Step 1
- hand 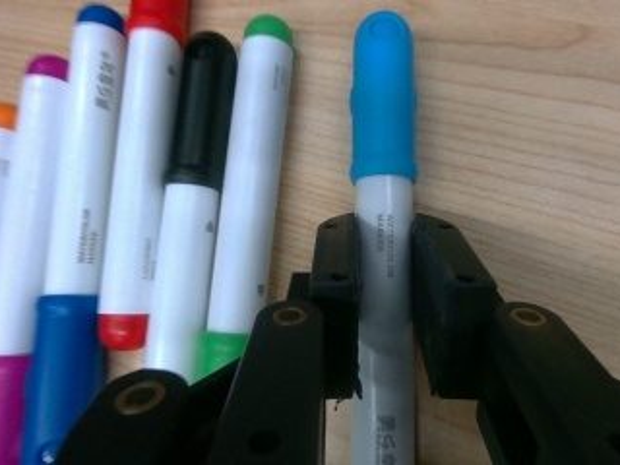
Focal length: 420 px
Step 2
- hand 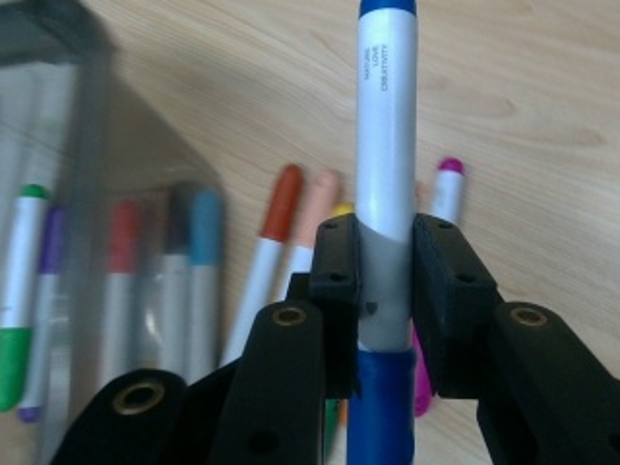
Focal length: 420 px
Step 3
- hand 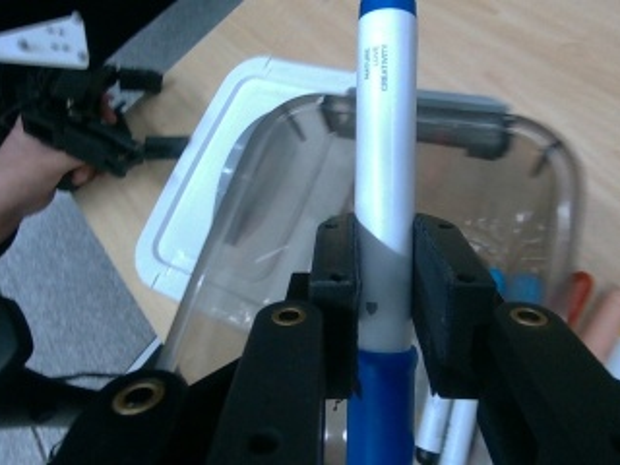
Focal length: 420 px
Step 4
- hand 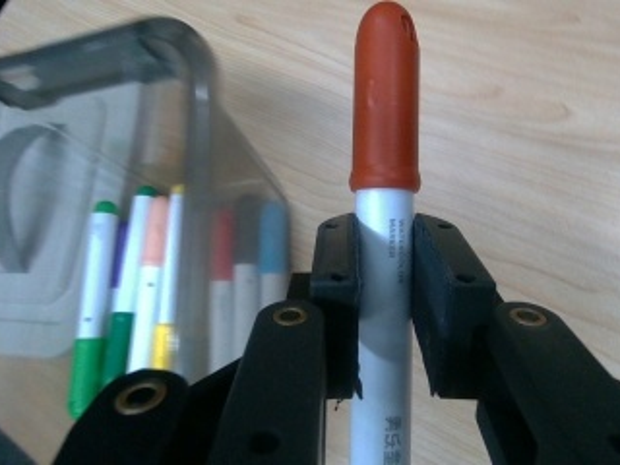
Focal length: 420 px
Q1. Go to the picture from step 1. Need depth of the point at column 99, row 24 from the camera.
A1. approx. 5 inches

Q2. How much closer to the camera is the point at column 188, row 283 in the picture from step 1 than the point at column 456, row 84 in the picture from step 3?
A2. 9 inches

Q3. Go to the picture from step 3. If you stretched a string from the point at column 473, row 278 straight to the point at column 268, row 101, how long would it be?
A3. approx. 14 inches

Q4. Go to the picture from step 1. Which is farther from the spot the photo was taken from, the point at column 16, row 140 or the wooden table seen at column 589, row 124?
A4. the point at column 16, row 140

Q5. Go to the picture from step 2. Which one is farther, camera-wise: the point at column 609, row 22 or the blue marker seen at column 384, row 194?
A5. the point at column 609, row 22

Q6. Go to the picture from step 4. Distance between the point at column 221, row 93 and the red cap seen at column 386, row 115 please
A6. approx. 10 inches

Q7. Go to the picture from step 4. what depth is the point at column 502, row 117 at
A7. approx. 10 inches

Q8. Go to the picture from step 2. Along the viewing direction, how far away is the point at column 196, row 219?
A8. approx. 10 inches

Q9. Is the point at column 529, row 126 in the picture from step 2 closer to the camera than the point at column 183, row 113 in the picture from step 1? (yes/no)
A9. no

